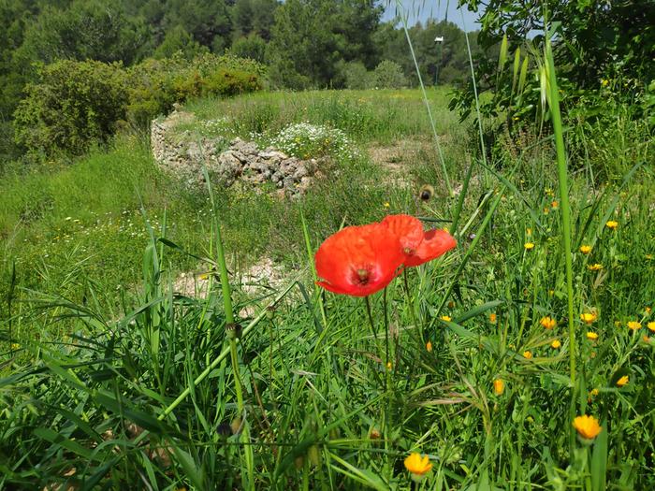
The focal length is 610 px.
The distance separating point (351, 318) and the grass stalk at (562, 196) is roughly 0.399 meters.
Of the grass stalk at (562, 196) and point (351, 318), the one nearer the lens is the grass stalk at (562, 196).
